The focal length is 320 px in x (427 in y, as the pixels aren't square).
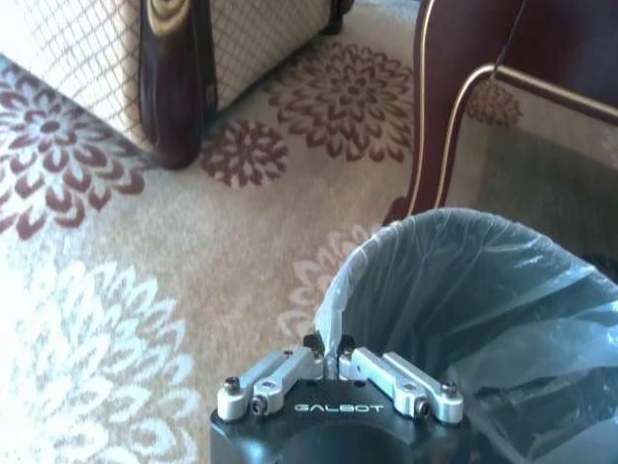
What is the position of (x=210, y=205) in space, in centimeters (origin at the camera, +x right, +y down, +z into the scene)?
(-21.4, -4.3, 70.0)

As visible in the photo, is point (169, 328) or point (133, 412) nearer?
point (133, 412)

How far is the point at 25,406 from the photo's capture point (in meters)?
0.439

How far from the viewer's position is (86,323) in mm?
518

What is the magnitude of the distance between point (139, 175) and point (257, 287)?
357mm

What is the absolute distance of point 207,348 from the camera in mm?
519

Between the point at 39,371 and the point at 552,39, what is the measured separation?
2.639 feet

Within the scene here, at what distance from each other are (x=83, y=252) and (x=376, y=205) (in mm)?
612

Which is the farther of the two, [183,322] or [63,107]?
[63,107]

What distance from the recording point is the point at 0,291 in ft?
1.722

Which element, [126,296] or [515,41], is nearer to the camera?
[515,41]

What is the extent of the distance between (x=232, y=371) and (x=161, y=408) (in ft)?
0.341

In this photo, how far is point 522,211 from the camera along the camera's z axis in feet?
2.606

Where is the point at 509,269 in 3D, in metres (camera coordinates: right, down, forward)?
(0.167, 0.023, 0.265)

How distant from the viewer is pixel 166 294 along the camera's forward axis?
56.5cm

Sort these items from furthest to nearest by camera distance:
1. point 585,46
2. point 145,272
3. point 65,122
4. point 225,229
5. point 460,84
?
point 65,122, point 225,229, point 145,272, point 460,84, point 585,46

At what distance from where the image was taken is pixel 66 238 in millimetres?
604

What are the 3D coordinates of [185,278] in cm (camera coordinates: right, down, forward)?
(-22.6, 6.3, 58.9)

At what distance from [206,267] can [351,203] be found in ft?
1.153

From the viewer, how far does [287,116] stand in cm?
93.4

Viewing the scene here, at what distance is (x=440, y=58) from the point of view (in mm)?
516

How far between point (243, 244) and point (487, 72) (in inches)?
19.00

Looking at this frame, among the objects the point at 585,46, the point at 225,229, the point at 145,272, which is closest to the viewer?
the point at 585,46
